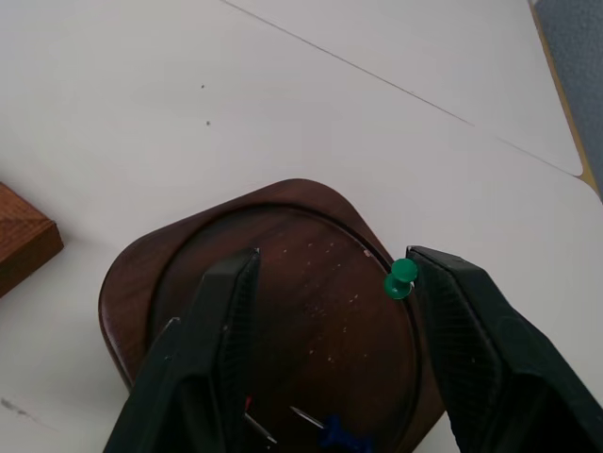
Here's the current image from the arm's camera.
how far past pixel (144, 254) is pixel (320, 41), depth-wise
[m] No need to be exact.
0.11 m
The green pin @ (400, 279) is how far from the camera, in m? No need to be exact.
0.10 m
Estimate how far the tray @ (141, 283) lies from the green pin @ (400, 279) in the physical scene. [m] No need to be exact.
0.07 m
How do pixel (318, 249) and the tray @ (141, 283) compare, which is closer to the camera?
the tray @ (141, 283)
